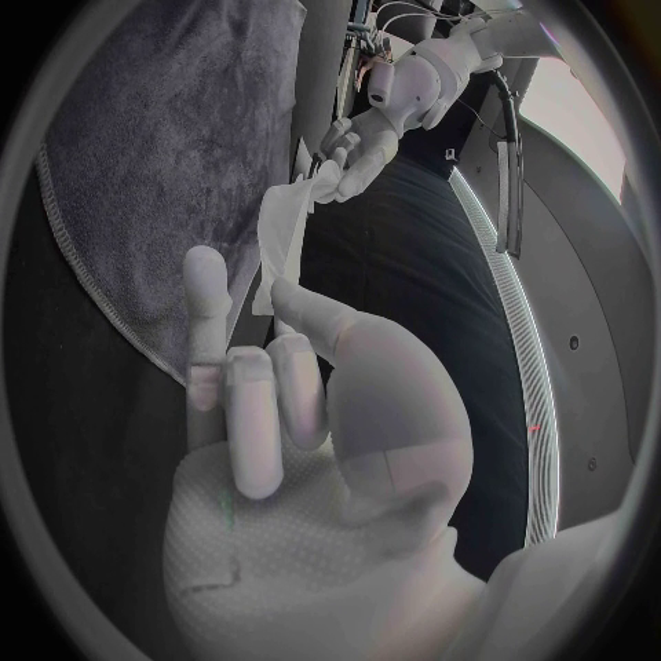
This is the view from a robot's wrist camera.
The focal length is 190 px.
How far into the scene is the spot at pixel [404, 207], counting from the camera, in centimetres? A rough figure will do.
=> The spot at pixel [404, 207] sits about 142cm away.
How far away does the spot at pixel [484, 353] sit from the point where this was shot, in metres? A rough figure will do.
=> Estimated at 0.99m.
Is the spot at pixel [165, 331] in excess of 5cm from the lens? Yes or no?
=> Yes.
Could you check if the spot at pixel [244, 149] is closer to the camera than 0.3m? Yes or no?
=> Yes.
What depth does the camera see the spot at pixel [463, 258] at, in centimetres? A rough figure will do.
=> Around 131cm.
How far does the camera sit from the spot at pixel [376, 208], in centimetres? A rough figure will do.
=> The spot at pixel [376, 208] sits about 134cm away.
